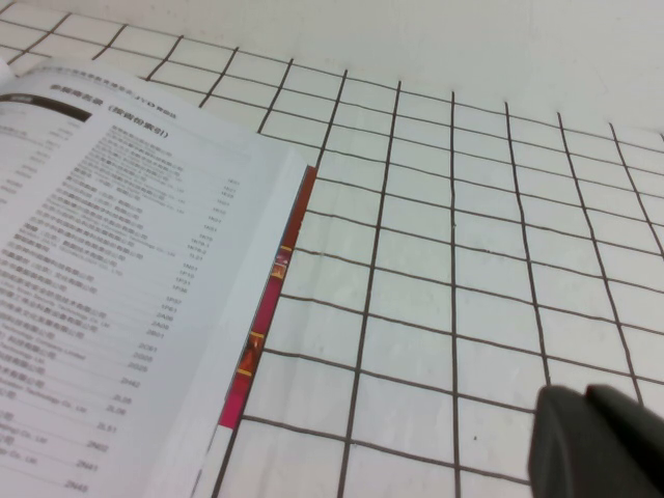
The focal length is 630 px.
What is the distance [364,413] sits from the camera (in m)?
0.288

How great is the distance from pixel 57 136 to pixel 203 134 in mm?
90

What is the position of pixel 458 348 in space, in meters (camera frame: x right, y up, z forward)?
(0.067, -0.045, 0.330)

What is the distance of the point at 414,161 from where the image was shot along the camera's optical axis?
470mm

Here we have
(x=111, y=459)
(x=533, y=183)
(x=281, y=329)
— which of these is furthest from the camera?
(x=533, y=183)

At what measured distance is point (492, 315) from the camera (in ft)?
1.163

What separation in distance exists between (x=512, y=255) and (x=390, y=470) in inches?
7.29

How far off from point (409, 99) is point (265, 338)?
315mm

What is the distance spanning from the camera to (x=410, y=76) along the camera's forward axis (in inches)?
22.06

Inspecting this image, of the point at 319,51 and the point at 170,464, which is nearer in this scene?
the point at 170,464

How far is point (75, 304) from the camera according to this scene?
289 mm

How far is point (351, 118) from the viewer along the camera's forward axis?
503mm

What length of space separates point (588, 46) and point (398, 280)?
30.1 centimetres

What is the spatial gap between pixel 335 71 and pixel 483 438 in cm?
37.5

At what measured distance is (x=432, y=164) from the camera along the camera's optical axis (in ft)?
1.544

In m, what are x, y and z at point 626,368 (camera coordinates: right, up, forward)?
(0.159, -0.057, 0.342)

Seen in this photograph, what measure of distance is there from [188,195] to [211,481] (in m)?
0.179

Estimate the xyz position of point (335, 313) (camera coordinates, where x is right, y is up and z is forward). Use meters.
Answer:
(0.003, -0.027, 0.331)

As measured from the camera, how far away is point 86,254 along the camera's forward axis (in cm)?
31.5

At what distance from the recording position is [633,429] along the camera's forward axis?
0.097 meters

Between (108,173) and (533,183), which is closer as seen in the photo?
(108,173)

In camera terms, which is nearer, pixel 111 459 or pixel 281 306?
pixel 111 459

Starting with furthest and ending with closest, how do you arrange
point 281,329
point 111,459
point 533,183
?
1. point 533,183
2. point 281,329
3. point 111,459
